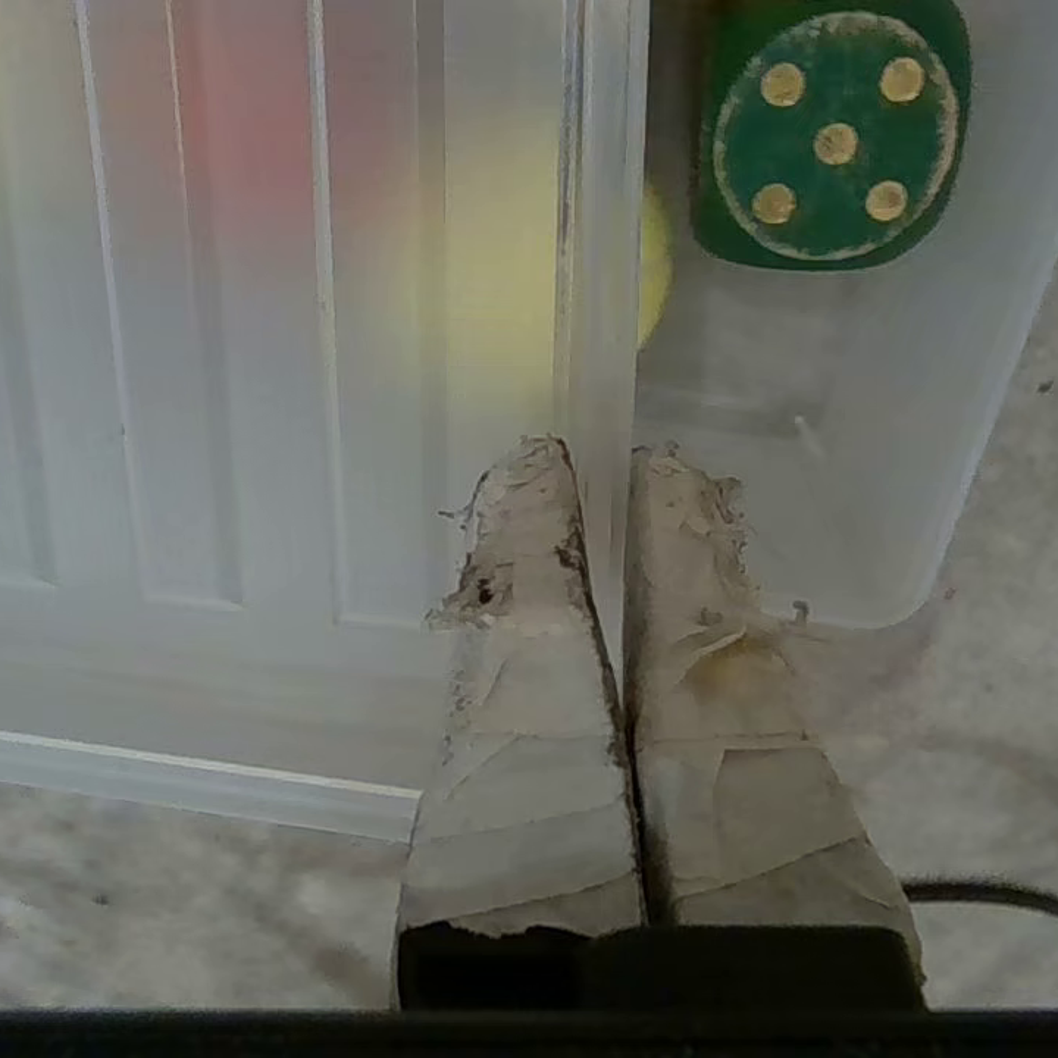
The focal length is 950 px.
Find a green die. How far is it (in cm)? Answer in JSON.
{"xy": [836, 78], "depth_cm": 18.6}
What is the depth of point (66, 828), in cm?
36.7
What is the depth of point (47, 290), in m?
0.217
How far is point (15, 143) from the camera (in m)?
0.203
